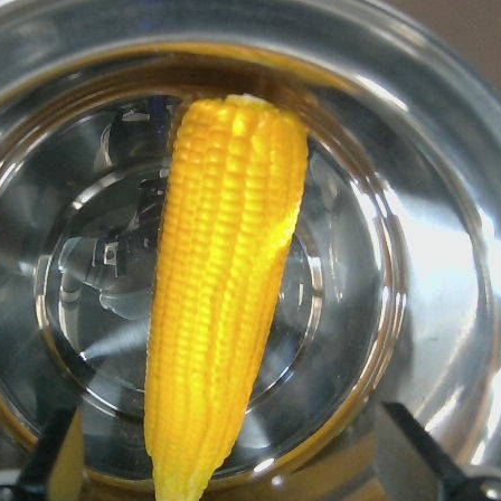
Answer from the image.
Estimate how much forward motion is left before the fingertips draw even with the corn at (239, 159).
Options: 3.6 cm | 2.5 cm
2.5 cm
In its own camera frame, must the tool tip rise or drop to point straight at the corn?
Options: up | down
up
Determine the left-right offset of the corn from the fingertips.
0.7 cm right.
